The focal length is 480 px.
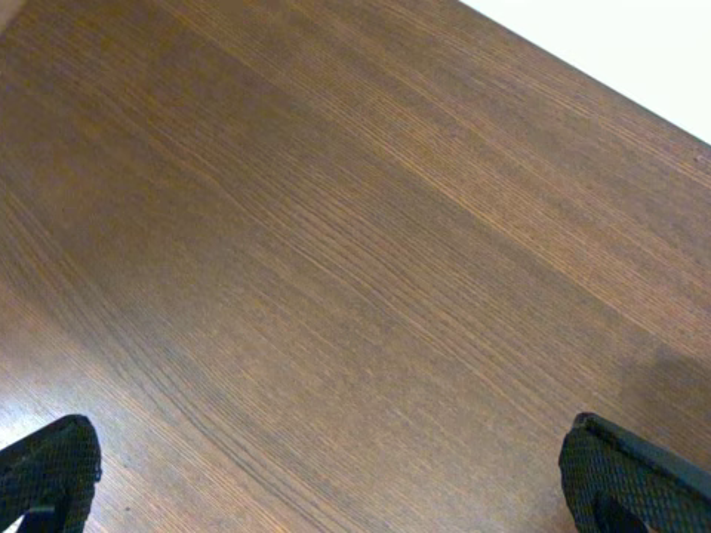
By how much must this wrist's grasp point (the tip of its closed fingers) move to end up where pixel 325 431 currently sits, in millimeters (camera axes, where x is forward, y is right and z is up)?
(275, -20, -94)

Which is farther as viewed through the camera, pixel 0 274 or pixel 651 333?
pixel 0 274

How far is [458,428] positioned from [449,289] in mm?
105

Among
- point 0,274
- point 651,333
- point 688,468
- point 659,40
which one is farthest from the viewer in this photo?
point 0,274

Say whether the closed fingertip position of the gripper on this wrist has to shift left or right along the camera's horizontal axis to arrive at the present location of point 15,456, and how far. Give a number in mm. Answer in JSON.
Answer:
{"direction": "left", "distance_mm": 48}

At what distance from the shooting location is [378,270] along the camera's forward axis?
385 mm

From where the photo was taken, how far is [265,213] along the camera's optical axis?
39.9 cm

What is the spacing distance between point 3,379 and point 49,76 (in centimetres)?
27.6

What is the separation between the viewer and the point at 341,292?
38.5 cm

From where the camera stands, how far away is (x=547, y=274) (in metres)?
0.375

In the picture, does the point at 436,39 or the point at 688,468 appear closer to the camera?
the point at 688,468

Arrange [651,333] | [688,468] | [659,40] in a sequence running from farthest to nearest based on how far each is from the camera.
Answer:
[651,333] > [659,40] > [688,468]

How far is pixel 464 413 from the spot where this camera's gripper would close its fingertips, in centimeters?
29.4

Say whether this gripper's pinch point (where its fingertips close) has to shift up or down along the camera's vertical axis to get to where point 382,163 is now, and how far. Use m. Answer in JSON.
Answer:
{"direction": "up", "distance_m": 0.119}

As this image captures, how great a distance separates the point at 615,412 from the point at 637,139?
0.212 metres

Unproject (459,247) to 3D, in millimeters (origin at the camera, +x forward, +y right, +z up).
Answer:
(383, 82, 15)

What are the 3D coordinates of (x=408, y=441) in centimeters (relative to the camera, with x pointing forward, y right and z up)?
(36.5, 4.0, -13.3)

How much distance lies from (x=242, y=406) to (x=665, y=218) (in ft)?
1.181

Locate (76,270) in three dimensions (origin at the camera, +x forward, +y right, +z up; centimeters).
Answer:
(40.4, -24.1, -0.3)

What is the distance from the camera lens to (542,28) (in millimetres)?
388

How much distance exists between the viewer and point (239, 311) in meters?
0.389

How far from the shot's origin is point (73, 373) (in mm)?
391

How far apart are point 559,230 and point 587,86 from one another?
12.2 cm

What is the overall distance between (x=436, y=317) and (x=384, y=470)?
12.2cm

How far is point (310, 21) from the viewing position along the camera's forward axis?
42.0cm

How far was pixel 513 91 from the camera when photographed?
1.304 ft

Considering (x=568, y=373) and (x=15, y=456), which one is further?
(x=568, y=373)
